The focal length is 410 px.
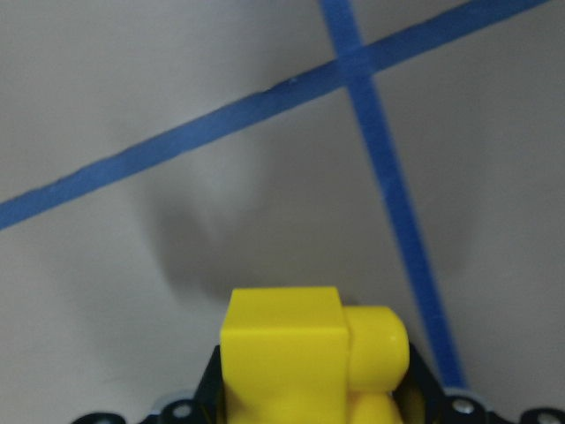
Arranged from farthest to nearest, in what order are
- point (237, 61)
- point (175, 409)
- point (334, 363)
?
point (237, 61)
point (334, 363)
point (175, 409)

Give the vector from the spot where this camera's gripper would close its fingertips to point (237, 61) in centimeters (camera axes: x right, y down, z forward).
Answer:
(-3.0, -11.5, -0.6)

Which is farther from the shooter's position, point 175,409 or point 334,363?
point 334,363

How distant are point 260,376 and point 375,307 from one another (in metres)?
0.048

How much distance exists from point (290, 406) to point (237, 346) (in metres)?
0.027

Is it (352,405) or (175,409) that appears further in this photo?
(352,405)

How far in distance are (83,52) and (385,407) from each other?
170 millimetres

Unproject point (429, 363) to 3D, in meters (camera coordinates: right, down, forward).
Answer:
(0.065, 0.070, 0.187)

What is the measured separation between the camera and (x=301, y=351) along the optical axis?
0.130m

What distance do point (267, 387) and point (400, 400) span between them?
0.048 m

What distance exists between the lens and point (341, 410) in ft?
0.438

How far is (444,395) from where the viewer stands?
0.379 feet

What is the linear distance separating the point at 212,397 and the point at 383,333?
0.193 feet

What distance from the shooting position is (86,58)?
6.21 inches

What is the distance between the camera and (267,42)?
0.498 feet

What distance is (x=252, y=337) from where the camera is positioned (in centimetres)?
12.9

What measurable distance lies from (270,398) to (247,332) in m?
0.023

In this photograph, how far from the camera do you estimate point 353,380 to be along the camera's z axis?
5.30 inches

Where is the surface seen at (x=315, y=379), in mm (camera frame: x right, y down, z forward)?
(9, 54, 132)

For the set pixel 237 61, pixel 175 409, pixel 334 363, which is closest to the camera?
pixel 175 409

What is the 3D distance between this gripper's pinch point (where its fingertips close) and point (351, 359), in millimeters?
31

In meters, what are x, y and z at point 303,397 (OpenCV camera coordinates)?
(0.005, 0.061, 0.132)

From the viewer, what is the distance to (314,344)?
0.427 feet

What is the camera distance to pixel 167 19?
152 mm
